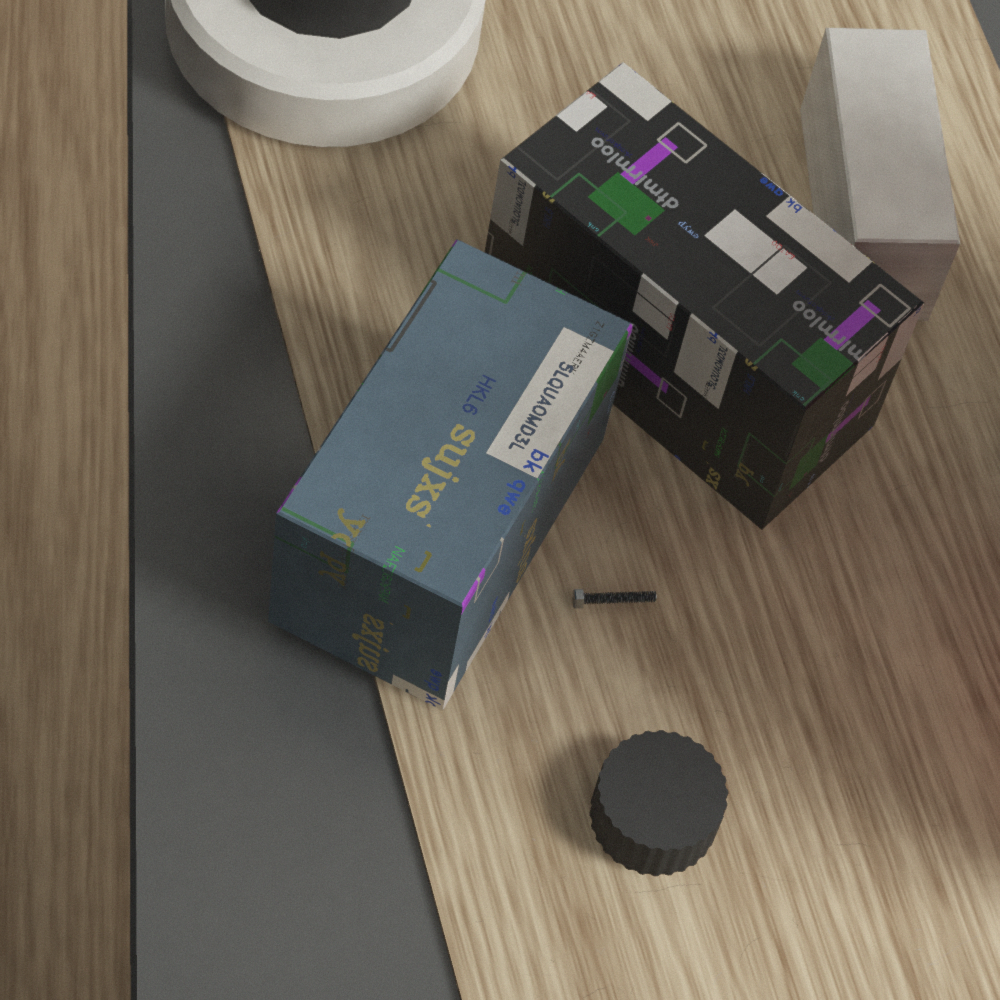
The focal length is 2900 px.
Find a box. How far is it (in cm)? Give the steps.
Location: (445, 473)
Edges: (334, 654), (552, 286)
Size in the image = √((552 - 334)² + (654 - 286)²) = 428 px
True size ≈ 13.7 cm
Distance from the camera = focal length · true size / size in the image = 2900 · 13.7 / 428 = 92.8 cm
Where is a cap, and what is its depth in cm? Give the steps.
Location: (658, 803)
Edges: (634, 870), (682, 736)
Size in the image = √((682 - 634)² + (870 - 736)²) = 142 px
True size ≈ 4.5 cm
Distance from the camera = focal length · true size / size in the image = 2900 · 4.5 / 142 = 91.9 cm
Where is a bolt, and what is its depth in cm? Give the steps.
Location: (611, 597)
Edges: (572, 599), (656, 599)
Size in the image = 656 - 572 = 84 px
True size ≈ 2.8 cm
Distance from the camera = focal length · true size / size in the image = 2900 · 2.8 / 84 = 96.7 cm
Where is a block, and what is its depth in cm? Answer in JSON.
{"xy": [882, 154], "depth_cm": 99.8}
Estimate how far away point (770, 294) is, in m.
0.929
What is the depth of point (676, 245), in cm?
93.5
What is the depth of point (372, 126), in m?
1.026
